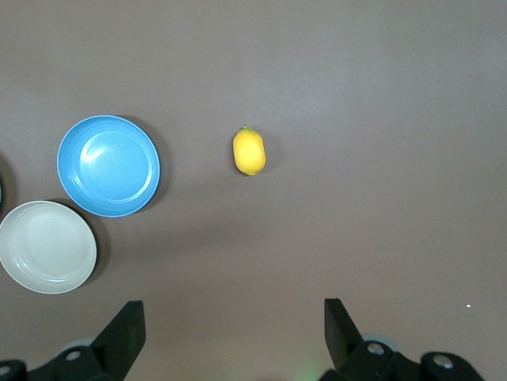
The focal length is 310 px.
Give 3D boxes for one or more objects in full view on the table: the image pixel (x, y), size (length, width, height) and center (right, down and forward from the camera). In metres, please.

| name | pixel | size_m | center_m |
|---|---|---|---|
| blue plate | [108, 165] | [0.193, 0.193, 0.023] | [-0.283, -0.047, 0.608] |

